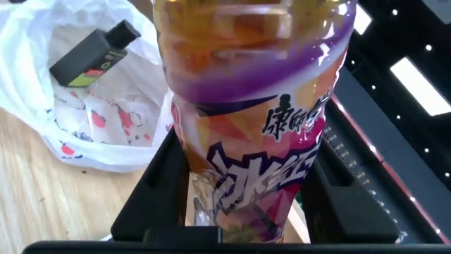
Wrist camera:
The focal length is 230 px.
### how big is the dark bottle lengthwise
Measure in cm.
approximately 13.0 cm

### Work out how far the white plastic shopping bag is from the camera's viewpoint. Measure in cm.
approximately 33.8 cm

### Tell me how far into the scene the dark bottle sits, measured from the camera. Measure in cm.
approximately 31.3 cm

